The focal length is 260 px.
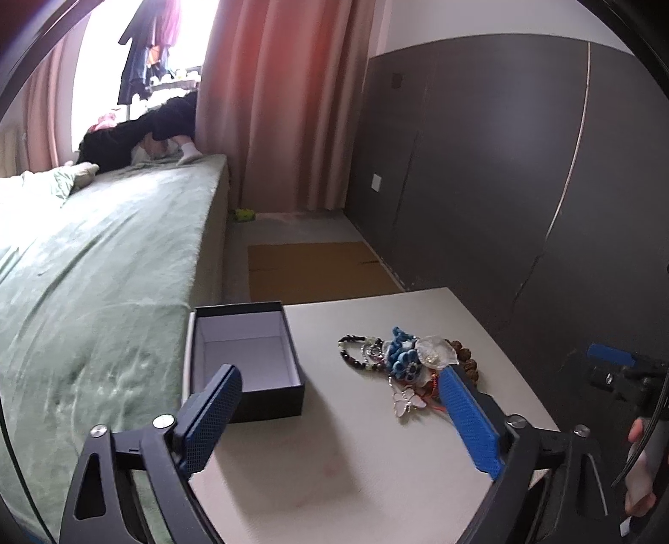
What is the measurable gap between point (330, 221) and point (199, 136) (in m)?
1.047

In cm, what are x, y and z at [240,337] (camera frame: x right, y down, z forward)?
(-11.6, 8.0, 30.3)

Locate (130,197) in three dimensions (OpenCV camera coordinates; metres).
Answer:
(-0.753, -0.296, 0.731)

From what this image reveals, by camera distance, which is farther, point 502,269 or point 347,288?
point 347,288

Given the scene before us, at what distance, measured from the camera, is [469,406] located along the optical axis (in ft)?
0.240

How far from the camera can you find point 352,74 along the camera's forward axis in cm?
128.5

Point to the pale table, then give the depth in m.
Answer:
(359,466), 0.199 m

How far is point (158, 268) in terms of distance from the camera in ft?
1.354

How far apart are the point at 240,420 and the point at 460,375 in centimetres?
21.7

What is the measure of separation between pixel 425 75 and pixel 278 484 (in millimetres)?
1379

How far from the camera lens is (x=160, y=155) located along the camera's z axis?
1268 mm

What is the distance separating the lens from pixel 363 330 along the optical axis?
0.359m

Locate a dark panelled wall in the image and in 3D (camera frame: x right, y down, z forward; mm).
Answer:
(508,167), at (524, -332, 629)

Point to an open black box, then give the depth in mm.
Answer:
(248,363), 276 mm

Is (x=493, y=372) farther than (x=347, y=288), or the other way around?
(x=347, y=288)

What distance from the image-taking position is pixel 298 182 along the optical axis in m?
1.631

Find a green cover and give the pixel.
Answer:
(103, 273)

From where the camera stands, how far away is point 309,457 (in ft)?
0.662

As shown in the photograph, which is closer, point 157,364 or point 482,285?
point 157,364

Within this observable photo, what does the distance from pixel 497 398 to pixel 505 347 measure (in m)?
0.521

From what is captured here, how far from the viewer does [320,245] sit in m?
1.485
